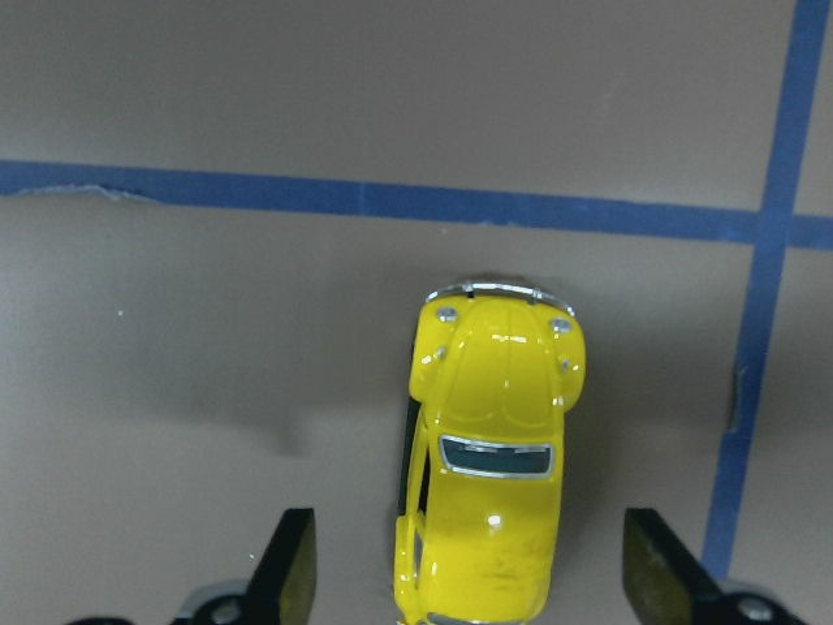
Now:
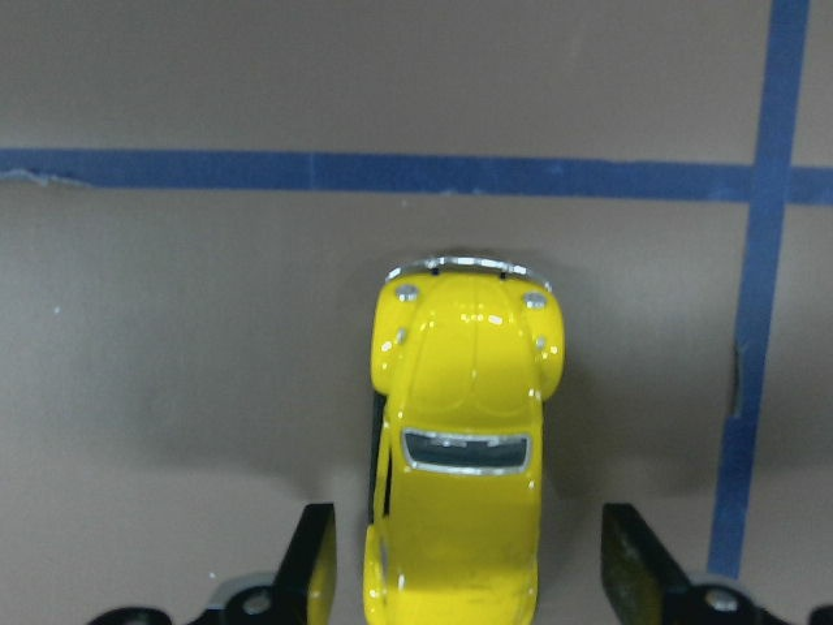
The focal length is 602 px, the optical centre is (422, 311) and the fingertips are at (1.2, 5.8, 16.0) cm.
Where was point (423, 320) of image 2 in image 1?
[461, 340]
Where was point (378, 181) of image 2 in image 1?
[421, 210]
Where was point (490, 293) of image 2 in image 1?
[521, 317]
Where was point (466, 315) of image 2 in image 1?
[500, 336]
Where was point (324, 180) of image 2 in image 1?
[373, 207]
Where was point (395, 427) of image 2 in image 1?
[432, 433]
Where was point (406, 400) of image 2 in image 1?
[443, 409]
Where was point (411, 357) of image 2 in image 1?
[450, 372]
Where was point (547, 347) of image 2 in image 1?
[570, 365]
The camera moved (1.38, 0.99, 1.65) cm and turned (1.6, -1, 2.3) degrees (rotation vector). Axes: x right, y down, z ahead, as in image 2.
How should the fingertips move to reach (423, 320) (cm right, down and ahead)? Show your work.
Same point in image 1: (461, 340)
Lens distortion: small
With the camera's turn undone = (461, 340) rotated by (-1.6, 1, -2.3) degrees = (473, 355)
Parallax in x = 473 - 423 = 50 px
Pixels from centre = 473 - 422 = 51 px
Depth = (focal length · move right - pixels from centre · move ahead) / parallax = (602 · 1.38 - 51 · 1.65) / 50 = (830.76 - 84.15) / 50 = 746.61 / 50 = 14.9 cm
Right of the camera = (x - centre x) · depth / focal length = (423 - 422) · 14.9 / 602 = 0.0 cm
Down from the camera = (y - centre y) · depth / focal length = (320 - 311) · 14.9 / 602 = 0.2 cm
Offset = (right, down, depth) - fingertips = (0.0, 0.2, 14.9) - (1.2, 5.8, 16.0) = (-1.2, -5.6, -1.1) cm
If I closed now, would that point be between the fingertips? no
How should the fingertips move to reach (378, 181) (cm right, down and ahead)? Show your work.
Same point in image 1: (421, 210)
Lens distortion: small
With the camera's turn undone = (421, 210) rotated by (-1.6, 1, -2.3) degrees = (428, 227)
Parallax in x = 428 - 378 = 50 px
Pixels from centre = 428 - 422 = 6 px
Depth = (focal length · move right - pixels from centre · move ahead) / parallax = (602 · 1.38 - 6 · 1.65) / 50 = (830.76 - 9.9) / 50 = 820.86 / 50 = 16.4 cm
Right of the camera = (x - centre x) · depth / focal length = (378 - 422) · 16.4 / 602 = -1.2 cm
Down from the camera = (y - centre y) · depth / focal length = (181 - 311) · 16.4 / 602 = -3.5 cm
Offset = (right, down, depth) - fingertips = (-1.2, -3.5, 16.4) - (1.2, 5.8, 16.0) = (-2.4, -9.3, 0.4) cm
If I closed now, would that point be between the fingertips? no
